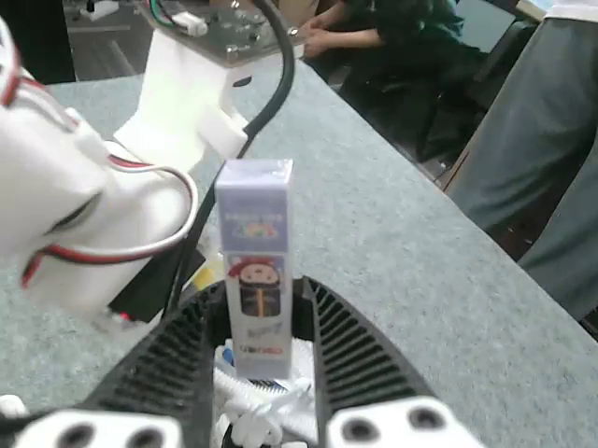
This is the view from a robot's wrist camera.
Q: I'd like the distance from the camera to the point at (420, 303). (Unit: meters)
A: 0.426 m from the camera.
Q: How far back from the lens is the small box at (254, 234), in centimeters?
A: 11.4 cm, roughly.
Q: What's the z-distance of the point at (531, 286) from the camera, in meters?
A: Looks like 0.471 m.
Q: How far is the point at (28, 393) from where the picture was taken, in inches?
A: Close to 12.0 in.
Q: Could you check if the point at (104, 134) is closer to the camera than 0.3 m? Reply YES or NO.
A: NO
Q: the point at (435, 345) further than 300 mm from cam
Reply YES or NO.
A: YES
